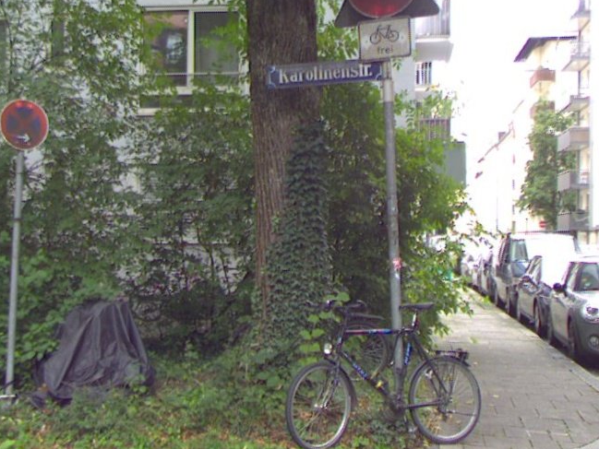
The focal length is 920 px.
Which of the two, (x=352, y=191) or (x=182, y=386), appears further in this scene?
(x=352, y=191)

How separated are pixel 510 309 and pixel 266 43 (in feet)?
48.2

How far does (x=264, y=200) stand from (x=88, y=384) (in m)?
2.11

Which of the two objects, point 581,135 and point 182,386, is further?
point 581,135

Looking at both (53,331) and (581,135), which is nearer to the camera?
(53,331)

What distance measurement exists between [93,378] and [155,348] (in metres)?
1.89

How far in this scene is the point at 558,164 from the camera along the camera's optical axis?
80122mm

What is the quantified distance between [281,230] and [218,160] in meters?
2.91

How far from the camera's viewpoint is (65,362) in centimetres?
728

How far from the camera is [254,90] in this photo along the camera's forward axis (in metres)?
7.86

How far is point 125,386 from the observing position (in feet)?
23.1

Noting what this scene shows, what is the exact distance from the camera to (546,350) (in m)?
12.7

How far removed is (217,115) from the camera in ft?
34.9

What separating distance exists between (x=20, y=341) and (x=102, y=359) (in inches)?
37.7

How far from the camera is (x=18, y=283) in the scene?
24.0ft

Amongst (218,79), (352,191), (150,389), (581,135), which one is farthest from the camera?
(581,135)

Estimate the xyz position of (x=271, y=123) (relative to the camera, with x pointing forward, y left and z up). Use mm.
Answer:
(7720, 254, 816)

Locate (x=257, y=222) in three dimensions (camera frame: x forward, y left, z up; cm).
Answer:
(788, 38, 1)

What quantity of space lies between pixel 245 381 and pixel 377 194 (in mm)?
5474

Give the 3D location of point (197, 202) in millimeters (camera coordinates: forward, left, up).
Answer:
(9422, 1065, 216)

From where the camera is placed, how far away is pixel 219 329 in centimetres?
1008

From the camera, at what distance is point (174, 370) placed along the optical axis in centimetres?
827

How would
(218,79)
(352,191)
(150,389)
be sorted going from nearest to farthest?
(150,389)
(352,191)
(218,79)
